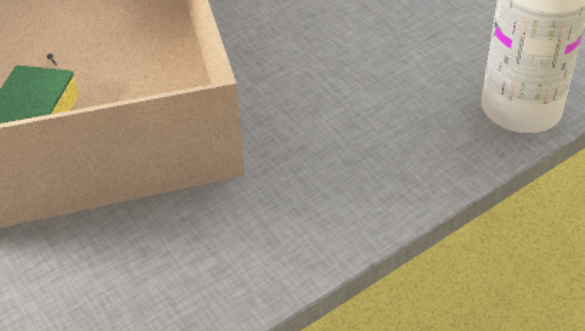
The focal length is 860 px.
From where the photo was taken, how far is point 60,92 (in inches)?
35.22

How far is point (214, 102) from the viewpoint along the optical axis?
77.9cm

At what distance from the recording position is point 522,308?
1.751 m

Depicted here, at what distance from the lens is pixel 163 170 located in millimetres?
823

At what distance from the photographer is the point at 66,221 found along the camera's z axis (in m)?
0.821

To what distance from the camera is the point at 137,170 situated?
81.4 cm

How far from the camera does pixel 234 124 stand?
0.806 m

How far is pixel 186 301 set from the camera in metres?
0.754

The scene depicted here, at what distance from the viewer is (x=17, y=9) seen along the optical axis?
1059mm
